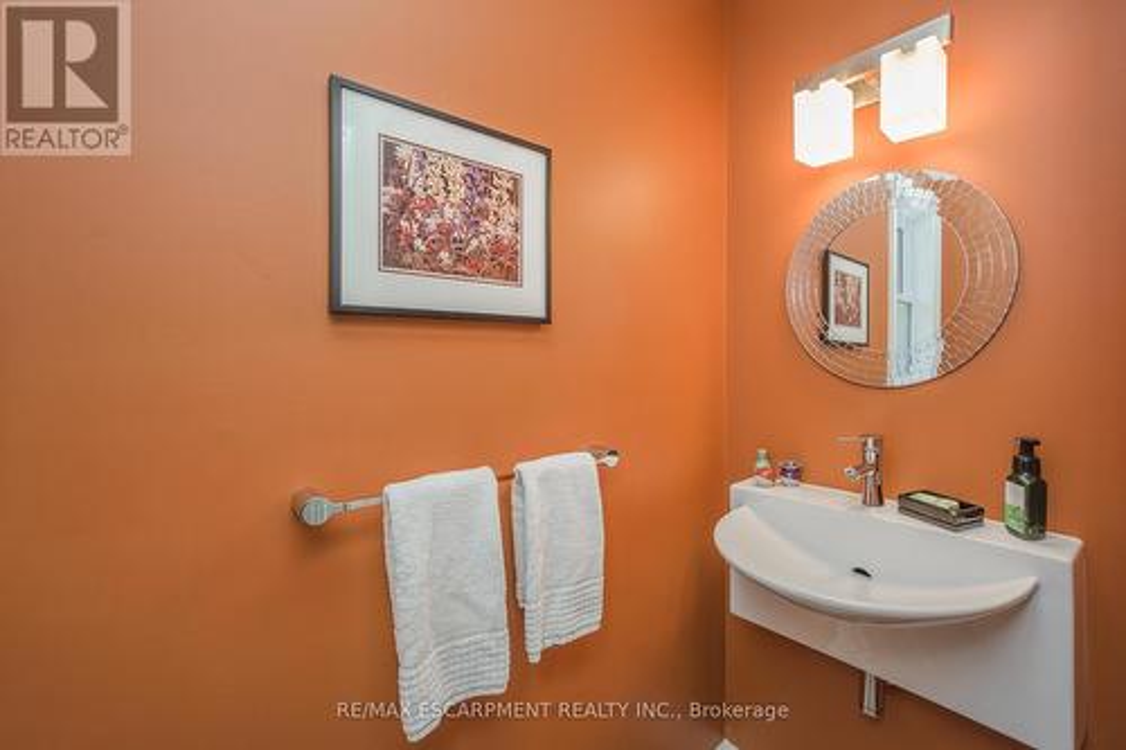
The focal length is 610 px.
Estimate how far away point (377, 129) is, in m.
0.982
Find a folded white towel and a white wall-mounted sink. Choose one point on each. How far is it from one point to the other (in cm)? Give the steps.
Folded white towel: pixel (447, 593), depth ~ 100.5 cm
White wall-mounted sink: pixel (863, 564), depth ~ 121.2 cm
Gap across the image ~ 78.5 cm
Depth gap = 121.2 - 100.5 = 20.7 cm
Total distance = sqrt(gap across the image**2 + depth gap**2) = sqrt(78.5**2 + 20.7**2) = 81.2 cm
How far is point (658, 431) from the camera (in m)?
1.459
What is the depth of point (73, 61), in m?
0.803
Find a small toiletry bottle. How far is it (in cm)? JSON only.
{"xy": [1025, 494], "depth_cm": 105.7}
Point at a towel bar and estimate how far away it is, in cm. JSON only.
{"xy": [327, 507], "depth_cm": 90.8}
